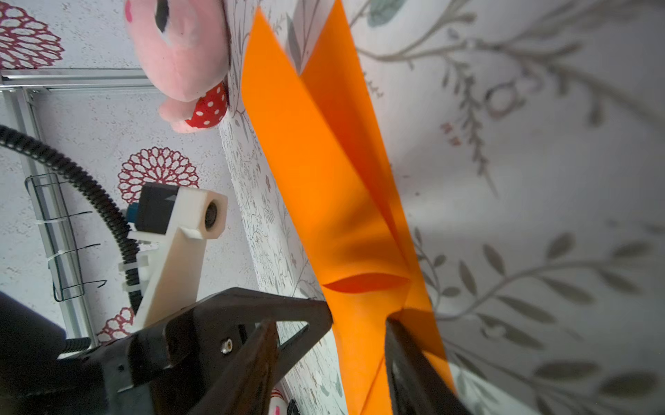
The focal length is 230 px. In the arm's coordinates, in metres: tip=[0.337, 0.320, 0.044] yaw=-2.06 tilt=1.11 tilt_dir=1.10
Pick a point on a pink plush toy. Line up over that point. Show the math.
Pink plush toy: at (176, 30)
Going straight down, the gripper lands at: (372, 311)
Offset right in the image ≈ -0.209 m
Offset up in the image ≈ 0.116 m
Image right, in the arm's axes = (cos(yaw), sin(yaw)) = (cos(-2.06), sin(-2.06)) = (-0.470, -0.883)
Image up, in the arm's axes = (-sin(yaw), cos(yaw)) = (0.883, -0.470)
Move = offset right * image right + offset up * image up = -0.209 * (-0.470, -0.883) + 0.116 * (0.883, -0.470) = (0.201, 0.130) m
Target = tip + move = (0.337, 0.320) + (0.201, 0.130) = (0.538, 0.450) m
Length of the move = sqrt(0.201^2 + 0.130^2) = 0.239 m
Lined up already (within 0.02 m)? 0.239 >= 0.02, so no
